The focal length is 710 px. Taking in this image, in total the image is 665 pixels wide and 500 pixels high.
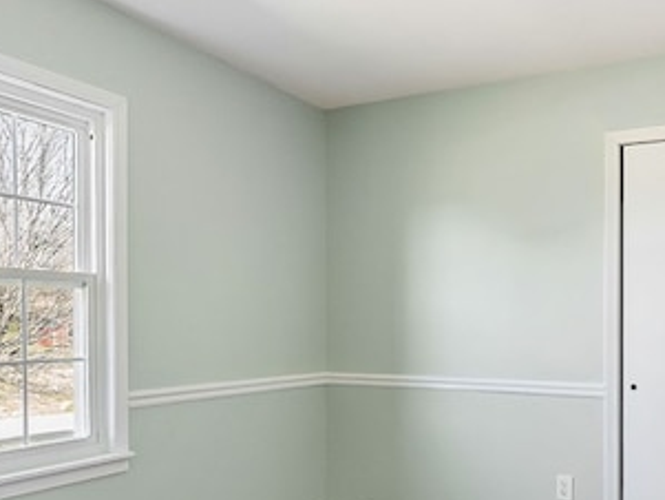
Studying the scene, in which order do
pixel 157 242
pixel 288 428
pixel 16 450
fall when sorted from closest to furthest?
pixel 16 450 → pixel 157 242 → pixel 288 428

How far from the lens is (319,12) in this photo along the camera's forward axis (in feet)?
9.90

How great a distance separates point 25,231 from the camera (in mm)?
2708

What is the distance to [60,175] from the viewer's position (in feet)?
9.40

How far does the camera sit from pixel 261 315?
3.71 meters

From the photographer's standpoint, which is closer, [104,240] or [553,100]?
[104,240]

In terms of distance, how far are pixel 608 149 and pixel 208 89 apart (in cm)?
190

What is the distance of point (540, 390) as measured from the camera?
344cm

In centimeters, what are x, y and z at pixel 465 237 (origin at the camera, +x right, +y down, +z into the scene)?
(71, -6, 377)

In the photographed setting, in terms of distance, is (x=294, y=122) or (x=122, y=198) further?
(x=294, y=122)

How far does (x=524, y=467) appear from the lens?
3.45 meters

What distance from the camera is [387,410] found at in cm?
392

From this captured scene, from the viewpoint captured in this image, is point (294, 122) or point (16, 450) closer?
point (16, 450)

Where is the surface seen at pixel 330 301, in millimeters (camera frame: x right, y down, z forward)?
(-2, 314, 4200)

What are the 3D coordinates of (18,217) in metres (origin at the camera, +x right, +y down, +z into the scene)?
(-1.10, -0.10, 2.69)

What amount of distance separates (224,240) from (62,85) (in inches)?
39.5

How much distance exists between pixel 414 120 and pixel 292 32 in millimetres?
1017

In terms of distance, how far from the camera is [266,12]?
303 cm

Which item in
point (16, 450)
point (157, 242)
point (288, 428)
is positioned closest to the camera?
point (16, 450)

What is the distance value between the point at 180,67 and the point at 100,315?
1155 mm

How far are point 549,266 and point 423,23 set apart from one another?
1.30 metres

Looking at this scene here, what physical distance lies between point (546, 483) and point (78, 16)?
2877mm

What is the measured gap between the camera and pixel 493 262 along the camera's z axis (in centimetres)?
366
